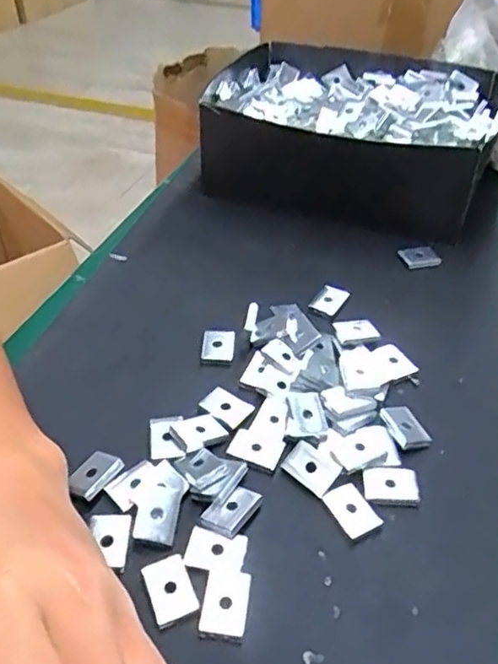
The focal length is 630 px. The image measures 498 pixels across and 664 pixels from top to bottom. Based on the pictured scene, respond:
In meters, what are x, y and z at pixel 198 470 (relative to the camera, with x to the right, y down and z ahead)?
(-0.027, 0.073, 0.334)

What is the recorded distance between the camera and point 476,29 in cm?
62.6

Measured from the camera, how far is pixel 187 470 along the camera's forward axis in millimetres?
335

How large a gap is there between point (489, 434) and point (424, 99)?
0.363 metres

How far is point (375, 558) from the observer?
312 mm

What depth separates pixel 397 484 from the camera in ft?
1.088

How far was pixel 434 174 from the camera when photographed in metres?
0.497

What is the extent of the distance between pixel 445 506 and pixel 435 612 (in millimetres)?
61

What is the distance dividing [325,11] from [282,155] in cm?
47.8

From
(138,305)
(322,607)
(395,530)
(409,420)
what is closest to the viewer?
(322,607)

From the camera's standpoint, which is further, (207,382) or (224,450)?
(207,382)

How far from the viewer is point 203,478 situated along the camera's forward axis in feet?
1.085

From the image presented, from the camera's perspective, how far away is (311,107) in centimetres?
60.1

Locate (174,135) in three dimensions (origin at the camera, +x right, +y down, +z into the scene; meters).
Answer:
(-0.152, -0.400, 1.274)

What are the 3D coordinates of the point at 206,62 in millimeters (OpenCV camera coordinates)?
(-106, -671, 1556)

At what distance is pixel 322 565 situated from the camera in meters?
0.305

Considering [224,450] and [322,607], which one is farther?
[224,450]

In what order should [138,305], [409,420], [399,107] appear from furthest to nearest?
[399,107] > [138,305] > [409,420]

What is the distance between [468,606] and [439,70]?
493 mm

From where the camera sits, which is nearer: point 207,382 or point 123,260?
point 207,382

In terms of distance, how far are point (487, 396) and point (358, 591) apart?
15.7 centimetres

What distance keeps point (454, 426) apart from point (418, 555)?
8.8cm

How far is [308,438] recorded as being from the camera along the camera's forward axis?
349mm
